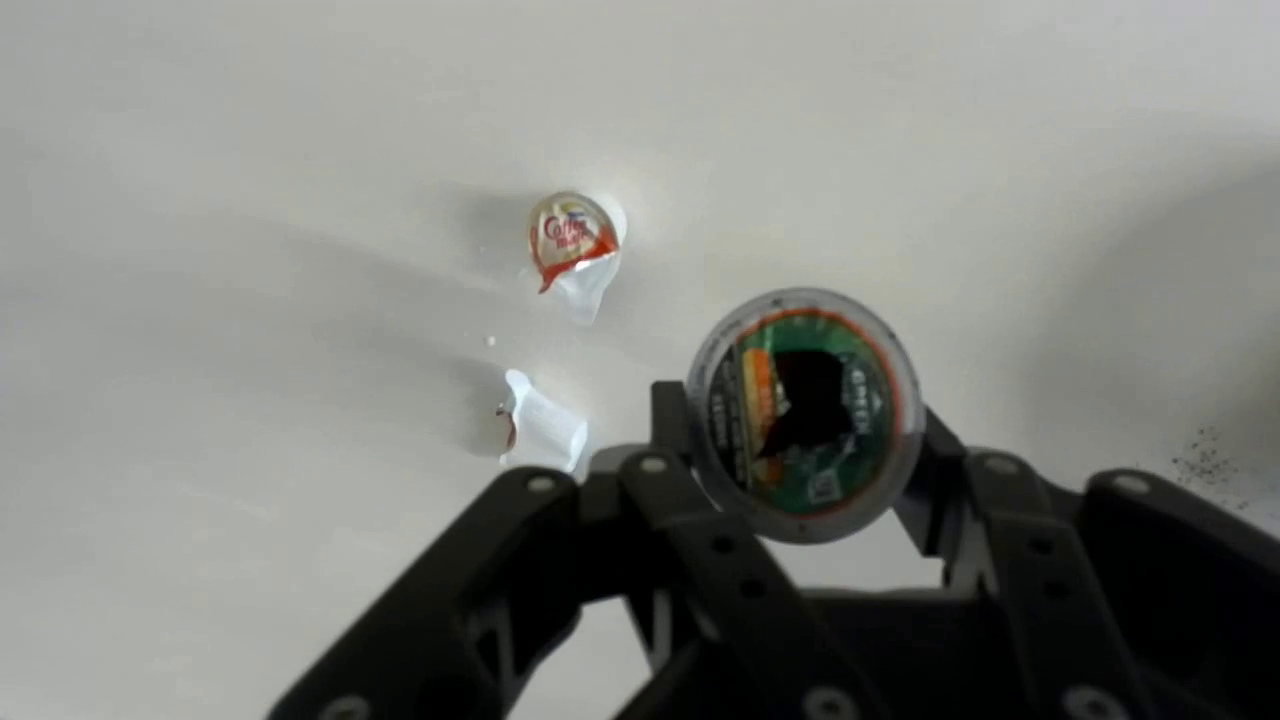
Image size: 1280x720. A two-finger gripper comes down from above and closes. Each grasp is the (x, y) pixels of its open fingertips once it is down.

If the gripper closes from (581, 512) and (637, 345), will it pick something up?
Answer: No

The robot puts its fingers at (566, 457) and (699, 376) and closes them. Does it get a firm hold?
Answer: No

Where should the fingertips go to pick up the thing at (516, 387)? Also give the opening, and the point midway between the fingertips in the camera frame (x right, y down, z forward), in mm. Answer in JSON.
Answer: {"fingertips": [[482, 367], [611, 451]], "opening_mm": 66, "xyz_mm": [-42, 20, 314]}

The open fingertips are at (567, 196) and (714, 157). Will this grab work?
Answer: No

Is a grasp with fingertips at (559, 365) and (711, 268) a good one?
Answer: No

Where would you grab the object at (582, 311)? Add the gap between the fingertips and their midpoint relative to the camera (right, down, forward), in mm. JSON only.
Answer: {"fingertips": [[529, 277], [652, 213]], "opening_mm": 54, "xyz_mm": [-21, -43, 269]}

